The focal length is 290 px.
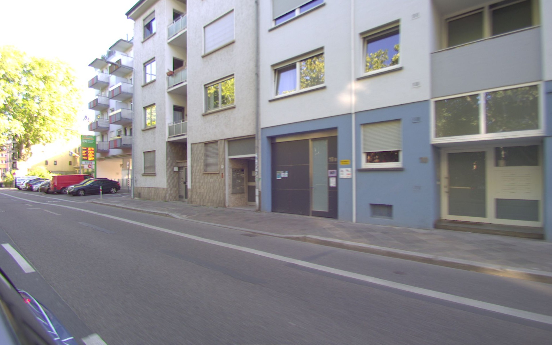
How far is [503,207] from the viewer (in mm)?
7462

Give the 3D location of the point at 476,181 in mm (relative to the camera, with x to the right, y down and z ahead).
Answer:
(5609, 257, 7844)

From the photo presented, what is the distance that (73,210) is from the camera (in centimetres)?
1477

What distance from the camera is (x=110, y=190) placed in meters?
27.4

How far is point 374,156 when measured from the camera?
8713mm

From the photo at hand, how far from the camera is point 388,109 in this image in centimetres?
823

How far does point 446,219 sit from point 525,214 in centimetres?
174

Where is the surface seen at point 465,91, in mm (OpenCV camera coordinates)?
(4806, -1917, 7106)

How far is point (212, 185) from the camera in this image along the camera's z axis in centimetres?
1386

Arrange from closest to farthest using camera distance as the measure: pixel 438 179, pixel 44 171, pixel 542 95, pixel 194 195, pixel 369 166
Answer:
pixel 542 95, pixel 438 179, pixel 369 166, pixel 194 195, pixel 44 171

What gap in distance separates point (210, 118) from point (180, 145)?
15.0 ft

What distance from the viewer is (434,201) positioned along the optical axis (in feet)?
24.8

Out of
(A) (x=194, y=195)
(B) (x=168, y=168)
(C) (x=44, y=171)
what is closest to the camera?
(A) (x=194, y=195)

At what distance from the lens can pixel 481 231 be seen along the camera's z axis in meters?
6.95

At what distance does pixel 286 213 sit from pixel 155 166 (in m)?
10.3

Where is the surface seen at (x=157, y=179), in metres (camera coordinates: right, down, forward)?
(-6.97, 0.48, 17.51)

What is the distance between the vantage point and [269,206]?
11.5 metres

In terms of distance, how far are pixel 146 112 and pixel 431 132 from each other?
671 inches

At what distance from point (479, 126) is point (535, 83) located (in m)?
1.28

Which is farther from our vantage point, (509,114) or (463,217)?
(463,217)

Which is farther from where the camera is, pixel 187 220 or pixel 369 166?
pixel 187 220

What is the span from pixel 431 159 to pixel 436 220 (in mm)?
1603

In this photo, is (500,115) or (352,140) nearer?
(500,115)
